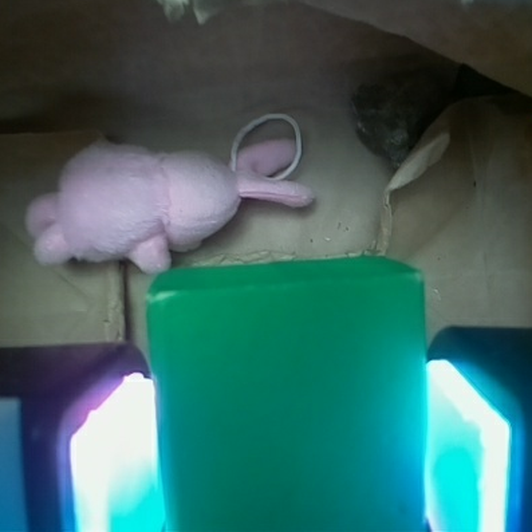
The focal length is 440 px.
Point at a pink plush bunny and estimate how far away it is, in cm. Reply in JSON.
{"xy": [137, 203], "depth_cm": 16.6}
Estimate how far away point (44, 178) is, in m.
0.199
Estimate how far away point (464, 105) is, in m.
0.200
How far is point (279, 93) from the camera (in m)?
0.204
